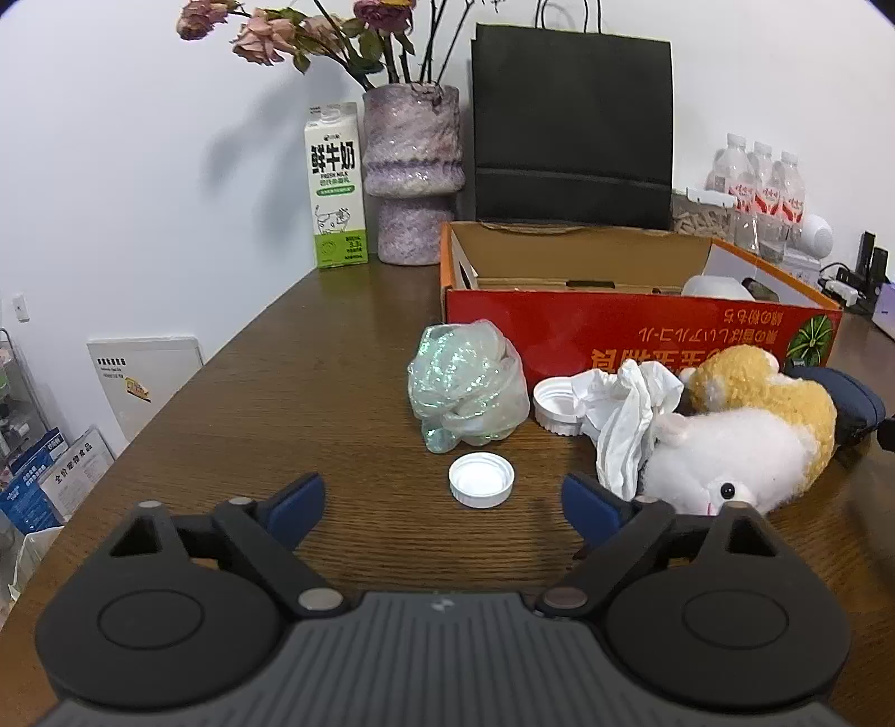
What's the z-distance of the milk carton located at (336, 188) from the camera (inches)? 20.2 in.
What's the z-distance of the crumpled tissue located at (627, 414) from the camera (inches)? 6.6 in.
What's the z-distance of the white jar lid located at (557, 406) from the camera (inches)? 9.0 in.
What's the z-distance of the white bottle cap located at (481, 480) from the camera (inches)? 7.6 in.
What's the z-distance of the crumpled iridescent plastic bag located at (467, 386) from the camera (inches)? 7.7 in.
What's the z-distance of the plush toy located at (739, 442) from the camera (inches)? 5.6 in.
